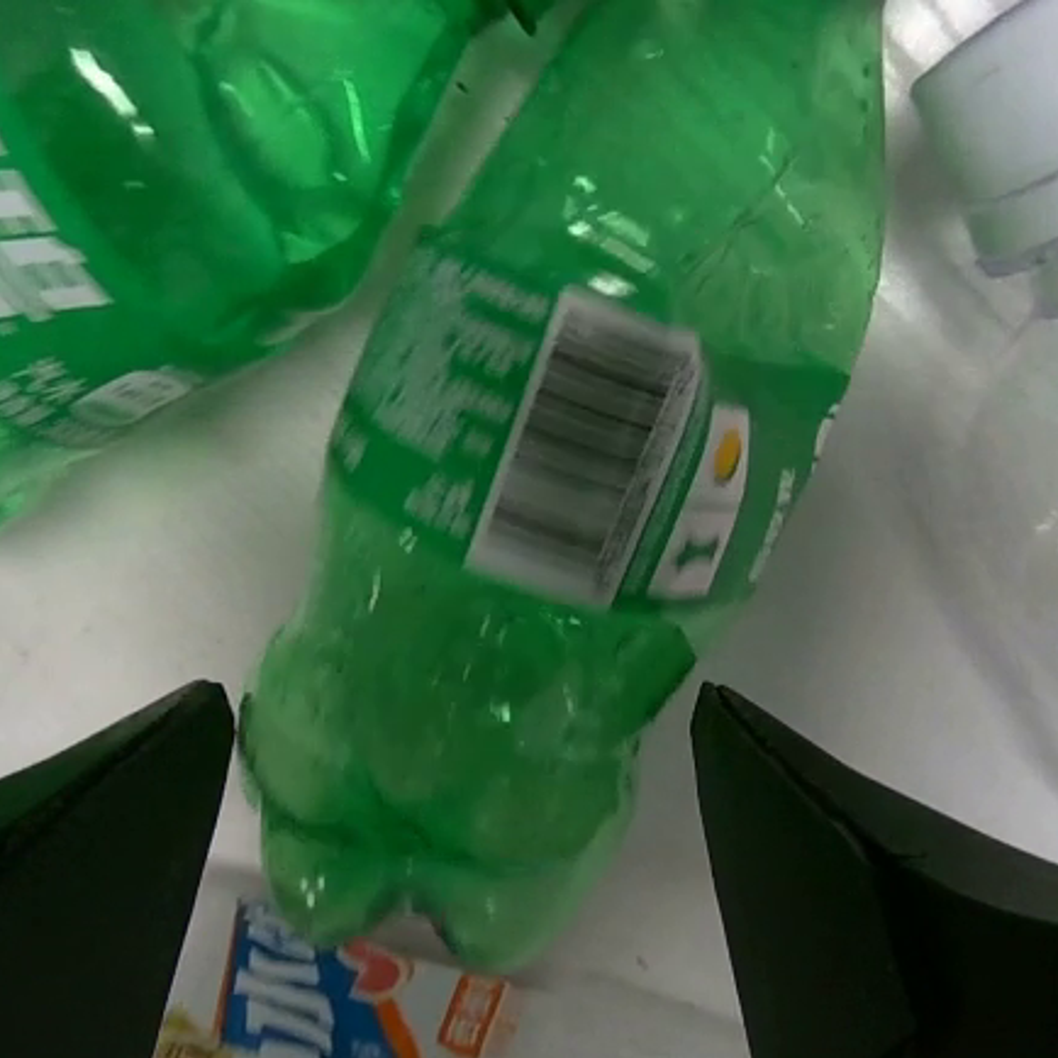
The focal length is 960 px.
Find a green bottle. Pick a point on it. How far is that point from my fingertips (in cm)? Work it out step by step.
Where the fingertips would meet: at (459, 706), depth ≈ 14.9 cm
Green bottle: at (600, 383), depth ≈ 9.8 cm
Ahead = object depth - fingertip depth = 9.8 - 14.9 = -5.1 cm
Right of the fingertips ≈ 1.7 cm
Down from the fingertips ≈ -3.9 cm
Straight-line distance = √(ahead² + right² + down²) = √((-5.1)² + 1.7² + (-3.9)²) = 6.6 cm
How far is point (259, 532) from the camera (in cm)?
17.8
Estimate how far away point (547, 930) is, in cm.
13.4
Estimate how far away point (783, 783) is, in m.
0.104
